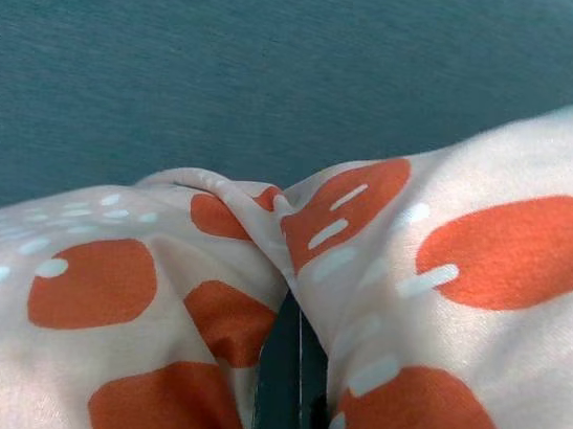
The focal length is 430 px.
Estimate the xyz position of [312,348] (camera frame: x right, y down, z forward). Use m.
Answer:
(0.005, 0.023, 0.074)

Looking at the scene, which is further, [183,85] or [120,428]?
[183,85]

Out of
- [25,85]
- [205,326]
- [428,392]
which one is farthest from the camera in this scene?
[25,85]

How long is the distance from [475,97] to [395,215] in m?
0.197

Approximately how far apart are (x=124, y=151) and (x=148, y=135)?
0.050ft

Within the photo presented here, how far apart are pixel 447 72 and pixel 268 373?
0.199 metres

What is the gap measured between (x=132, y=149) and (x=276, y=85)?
7.7cm

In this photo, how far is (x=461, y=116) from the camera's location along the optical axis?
0.793 feet

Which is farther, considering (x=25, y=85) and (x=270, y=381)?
(x=25, y=85)

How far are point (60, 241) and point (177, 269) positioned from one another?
24mm

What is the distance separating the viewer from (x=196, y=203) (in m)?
0.125

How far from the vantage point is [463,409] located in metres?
0.052

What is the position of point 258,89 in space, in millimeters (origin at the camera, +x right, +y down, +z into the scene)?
(-14, -60, 204)

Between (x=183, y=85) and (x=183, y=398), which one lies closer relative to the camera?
(x=183, y=398)

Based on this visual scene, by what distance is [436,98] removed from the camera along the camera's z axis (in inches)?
9.02

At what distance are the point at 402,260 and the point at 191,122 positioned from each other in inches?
6.54

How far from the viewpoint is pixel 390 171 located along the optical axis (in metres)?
0.084

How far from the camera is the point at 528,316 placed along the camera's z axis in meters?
0.055

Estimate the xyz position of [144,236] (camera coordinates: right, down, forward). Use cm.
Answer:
(-2.9, 0.5, 8.8)

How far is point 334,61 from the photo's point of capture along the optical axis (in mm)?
202

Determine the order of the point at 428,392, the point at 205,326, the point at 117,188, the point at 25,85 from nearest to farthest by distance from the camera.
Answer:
the point at 428,392
the point at 205,326
the point at 117,188
the point at 25,85

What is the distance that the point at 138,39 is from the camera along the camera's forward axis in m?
0.178

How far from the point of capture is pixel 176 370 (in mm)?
69
